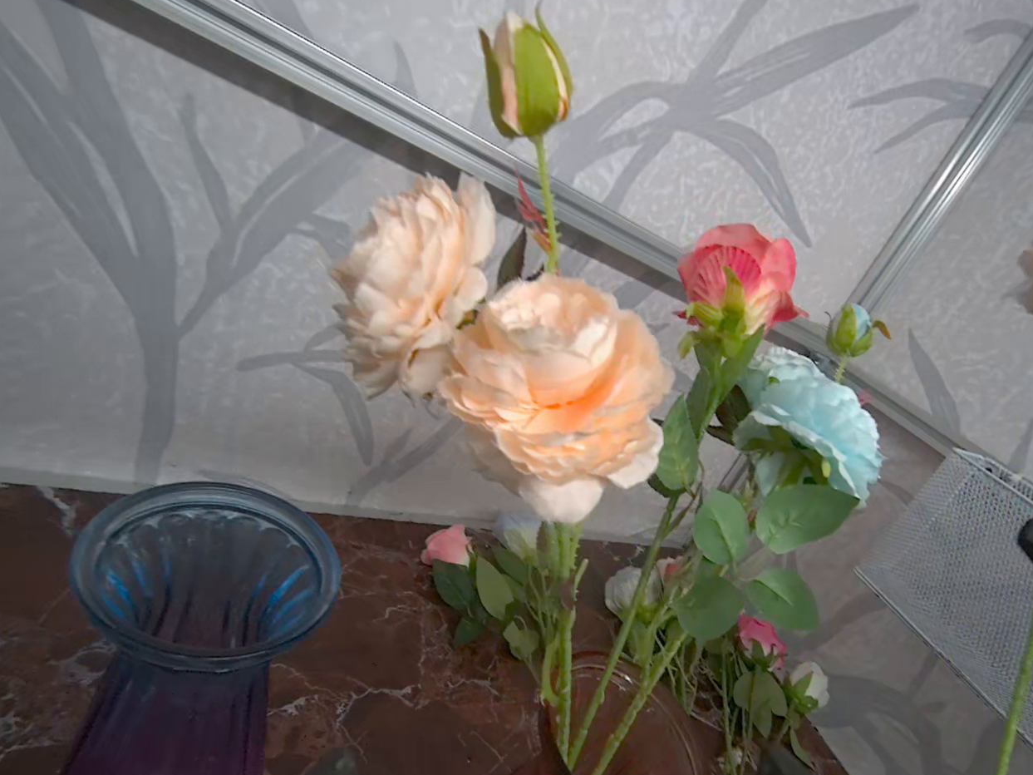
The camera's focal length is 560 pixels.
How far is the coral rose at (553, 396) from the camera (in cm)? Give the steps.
Physical span ≈ 6.5 cm
Edges: (474, 448), (651, 334)
Span in the image = sqrt((651 - 474)^2 + (448 - 334)^2) = 211 px
Distance = focal length * physical span / span in the image = 560 * 6.5 / 211 = 17.3 cm
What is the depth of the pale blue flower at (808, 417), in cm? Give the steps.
Physical span ≈ 8.4 cm
Edges: (740, 386), (879, 449)
Span in the image = sqrt((879 - 740)^2 + (449 - 386)^2) = 153 px
Distance = focal length * physical span / span in the image = 560 * 8.4 / 153 = 30.7 cm
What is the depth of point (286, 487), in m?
0.634
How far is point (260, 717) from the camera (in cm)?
29.5
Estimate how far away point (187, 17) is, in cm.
36.8
